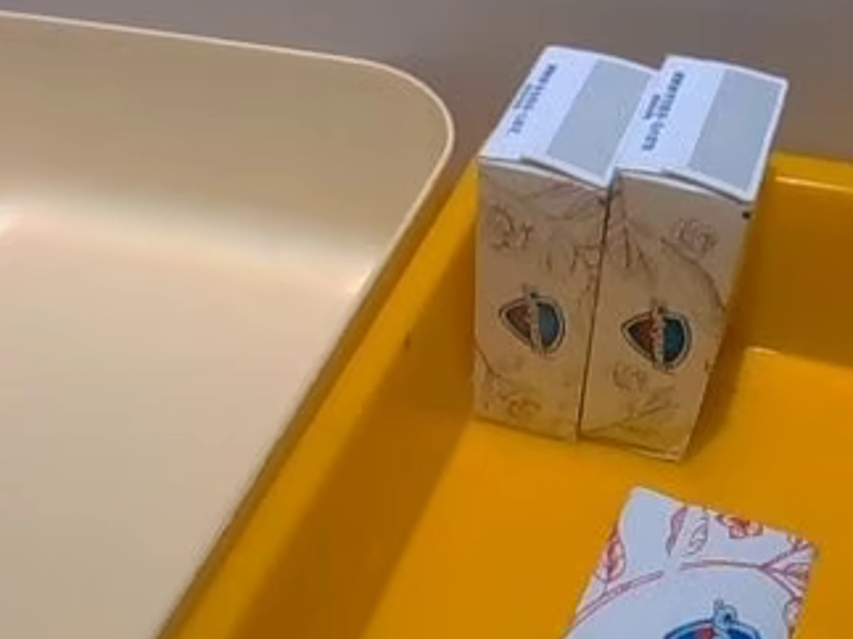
70 mm of clearance, enough for the carton at (x=695, y=149)? -> Yes.
What size is the carton at (x=695, y=149) along its longest edge, in mm? -> 111
